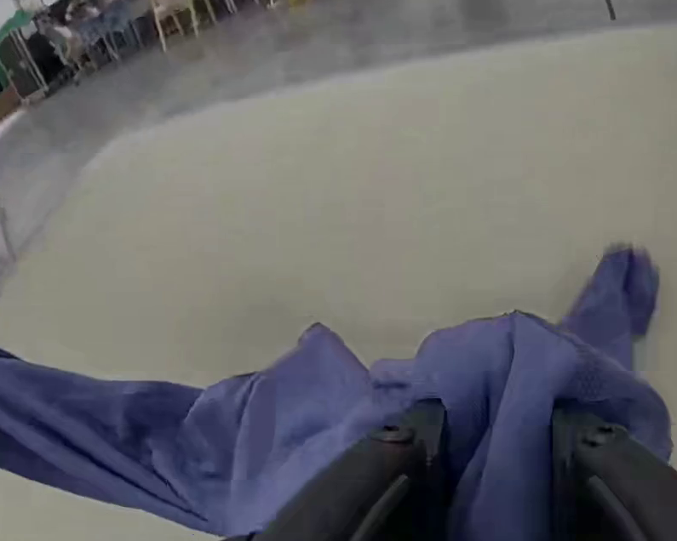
(1) depth of point (222, 12)
Options: 356 centimeters | 512 centimeters | 248 centimeters | 173 centimeters
Solution: 512 centimeters
(2) depth of point (500, 151)
Options: 118 centimeters | 61 centimeters
Solution: 61 centimeters
(3) depth of point (371, 47)
Options: 261 centimeters | 1237 centimeters | 120 centimeters | 569 centimeters
Solution: 261 centimeters
(4) depth of point (206, 26)
Options: 498 centimeters | 269 centimeters
Solution: 498 centimeters
(5) depth of point (193, 85)
Options: 614 centimeters | 344 centimeters
Solution: 344 centimeters
(6) depth of point (203, 250)
Options: 75 centimeters | 38 centimeters
Solution: 75 centimeters
